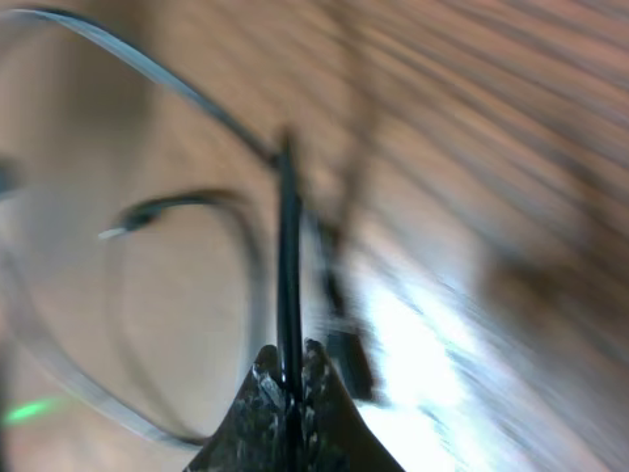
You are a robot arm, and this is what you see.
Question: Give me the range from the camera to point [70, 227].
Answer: 11.8in

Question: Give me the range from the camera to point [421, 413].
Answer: 5.2in

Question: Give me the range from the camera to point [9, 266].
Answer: 15.3in

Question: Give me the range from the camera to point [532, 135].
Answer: 4.5in

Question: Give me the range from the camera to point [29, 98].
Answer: 14.3in

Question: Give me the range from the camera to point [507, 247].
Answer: 4.7in

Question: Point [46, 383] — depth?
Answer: 12.8in

